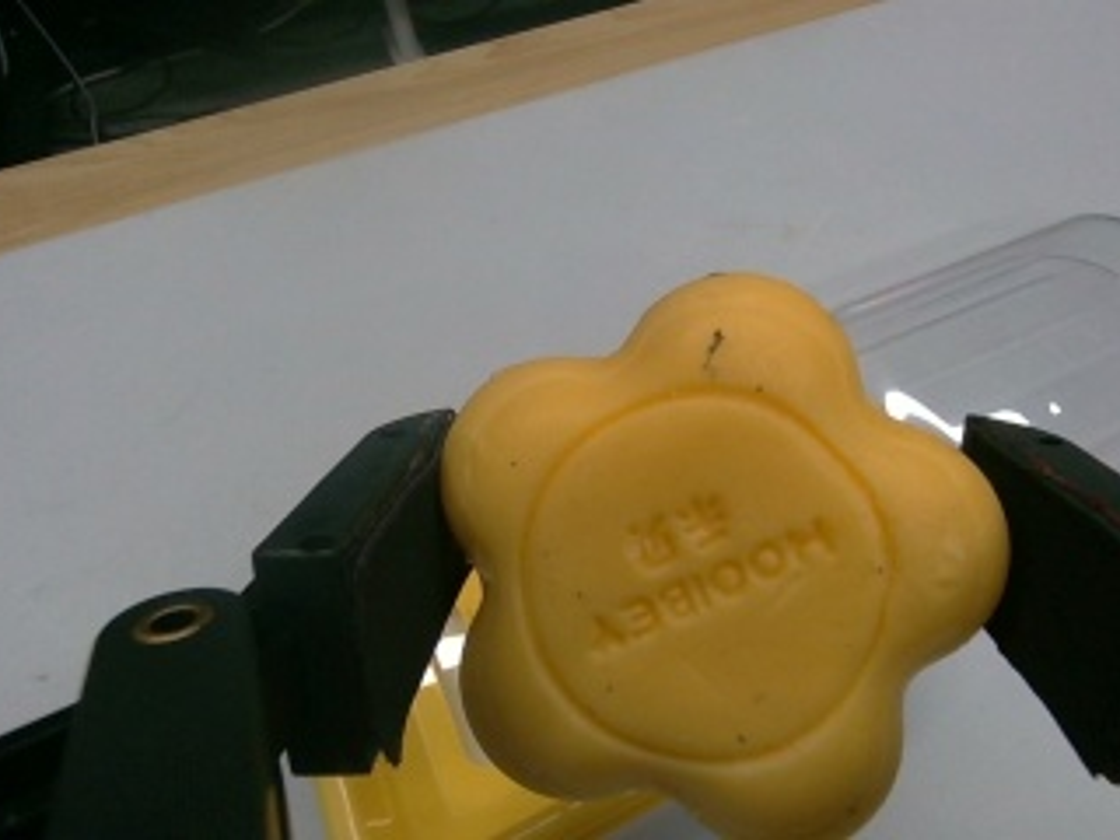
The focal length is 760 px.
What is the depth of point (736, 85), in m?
0.34
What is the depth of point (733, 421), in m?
0.08
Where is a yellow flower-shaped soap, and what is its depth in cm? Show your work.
Position in the image: (733, 540)
Edge pixels: (470, 556), (1006, 556)
Size in the image = 1006 − 470 = 536 px
Real size ≈ 5.7 cm
Depth = focal length × real size / size in the image = 760 × 5.7 / 536 = 8.1 cm
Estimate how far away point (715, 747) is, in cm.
7.4
